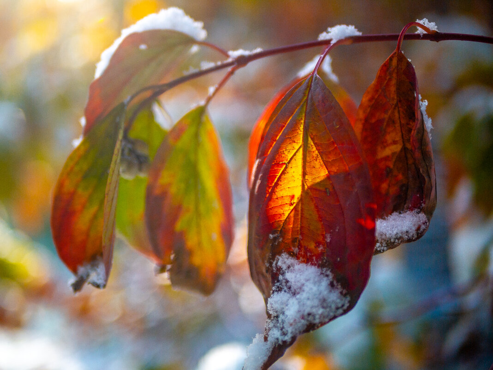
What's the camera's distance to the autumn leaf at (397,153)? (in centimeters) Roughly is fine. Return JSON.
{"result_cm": 12}
